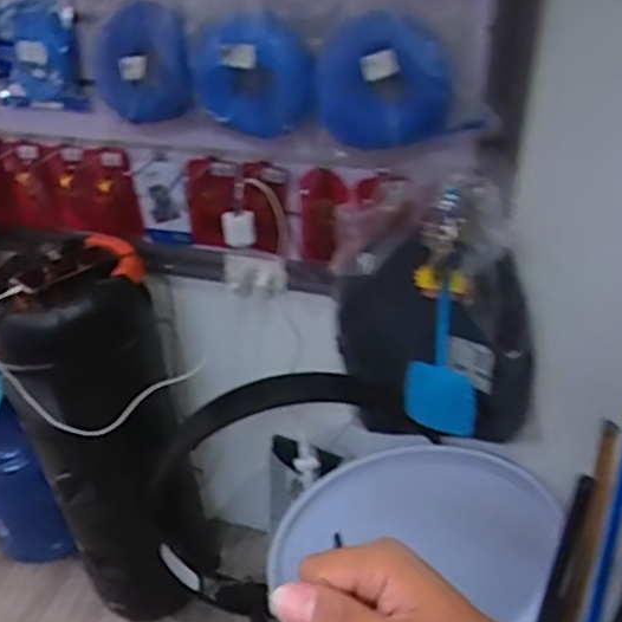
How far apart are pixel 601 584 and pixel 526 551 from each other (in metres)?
0.162

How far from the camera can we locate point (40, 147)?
1124mm

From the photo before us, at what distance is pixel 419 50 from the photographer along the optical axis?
79.6cm

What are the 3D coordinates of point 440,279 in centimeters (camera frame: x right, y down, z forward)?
(19.9, -4.8, 100.6)

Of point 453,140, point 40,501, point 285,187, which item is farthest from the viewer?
point 40,501

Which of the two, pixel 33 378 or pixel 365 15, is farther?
pixel 33 378

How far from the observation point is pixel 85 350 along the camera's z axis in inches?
41.42

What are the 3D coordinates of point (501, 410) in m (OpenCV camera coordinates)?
(0.346, 0.181, 1.190)

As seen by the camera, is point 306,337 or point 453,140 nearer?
point 453,140

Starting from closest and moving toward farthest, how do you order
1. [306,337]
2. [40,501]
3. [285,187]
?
[285,187] < [306,337] < [40,501]

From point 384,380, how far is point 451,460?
0.231 metres

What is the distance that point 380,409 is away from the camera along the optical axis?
3.959ft

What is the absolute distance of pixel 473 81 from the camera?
823mm

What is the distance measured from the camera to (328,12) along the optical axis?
82.1 cm

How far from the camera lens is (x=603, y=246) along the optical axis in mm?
915

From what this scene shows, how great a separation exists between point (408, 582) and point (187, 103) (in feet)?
2.535

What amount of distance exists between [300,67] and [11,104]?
0.527m

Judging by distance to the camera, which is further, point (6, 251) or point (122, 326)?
point (6, 251)

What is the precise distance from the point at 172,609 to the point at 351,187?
1027 mm

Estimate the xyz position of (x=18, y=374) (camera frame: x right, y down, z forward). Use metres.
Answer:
(-0.466, 0.101, 1.051)

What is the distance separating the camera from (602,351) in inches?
41.60

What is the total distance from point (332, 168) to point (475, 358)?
40.1 centimetres

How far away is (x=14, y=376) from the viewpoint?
1060mm
